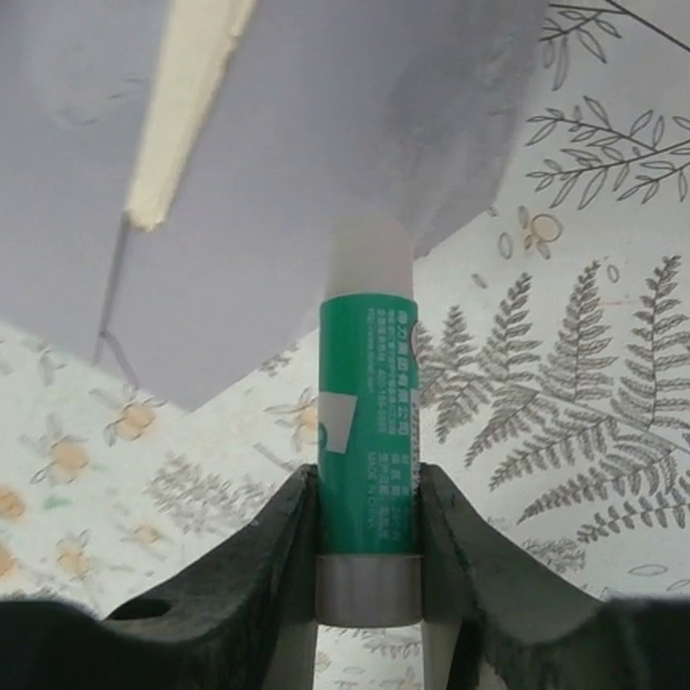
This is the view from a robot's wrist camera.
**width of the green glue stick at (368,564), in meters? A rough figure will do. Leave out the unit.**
0.02

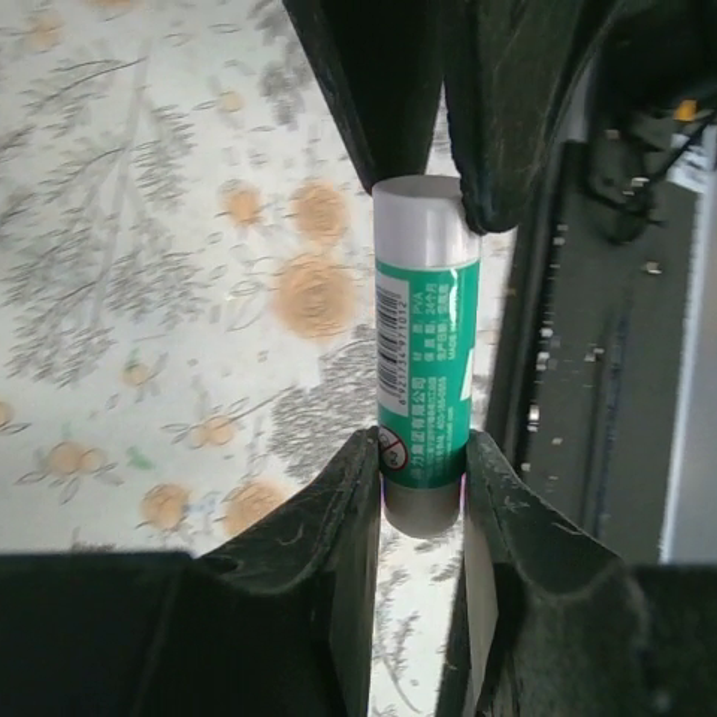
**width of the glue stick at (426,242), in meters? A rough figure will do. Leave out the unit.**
0.02

